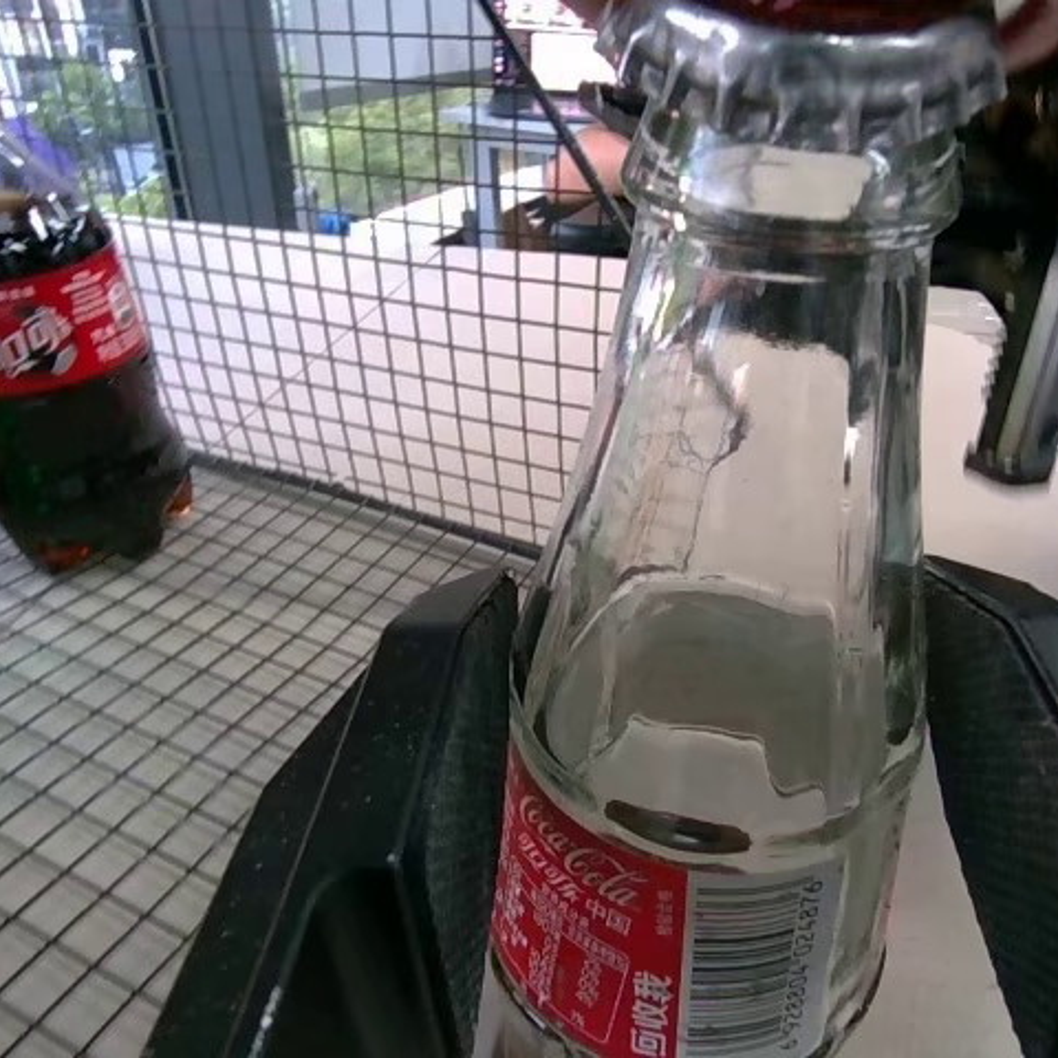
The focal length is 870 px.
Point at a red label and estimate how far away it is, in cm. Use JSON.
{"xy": [56, 329], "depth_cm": 24.4}
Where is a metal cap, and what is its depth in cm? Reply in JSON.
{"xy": [845, 93], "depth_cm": 7.1}
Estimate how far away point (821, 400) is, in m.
0.08
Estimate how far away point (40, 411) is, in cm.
25.2
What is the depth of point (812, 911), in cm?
9.1
